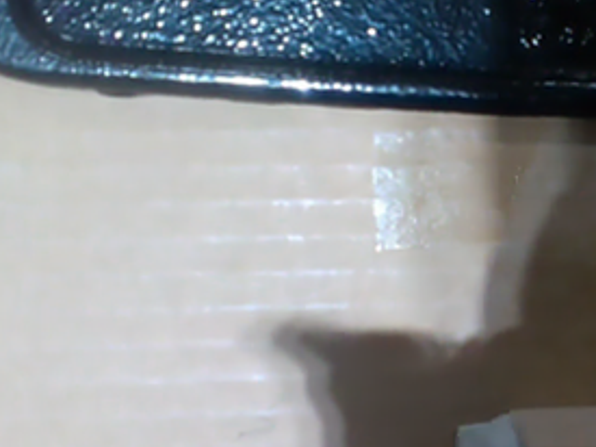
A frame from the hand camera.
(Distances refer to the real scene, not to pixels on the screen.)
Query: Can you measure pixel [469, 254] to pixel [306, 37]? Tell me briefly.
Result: approx 0.060 meters
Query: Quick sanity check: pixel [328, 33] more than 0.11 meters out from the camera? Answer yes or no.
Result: yes
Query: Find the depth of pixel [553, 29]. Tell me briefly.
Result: That's 0.203 meters.
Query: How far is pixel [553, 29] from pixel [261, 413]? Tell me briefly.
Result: 0.107 meters or so.
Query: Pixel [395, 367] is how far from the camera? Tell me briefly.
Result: Looks like 0.223 meters.
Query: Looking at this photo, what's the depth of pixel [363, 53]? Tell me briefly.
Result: I'd estimate 0.208 meters.
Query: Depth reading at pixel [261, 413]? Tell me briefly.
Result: Approximately 0.227 meters.
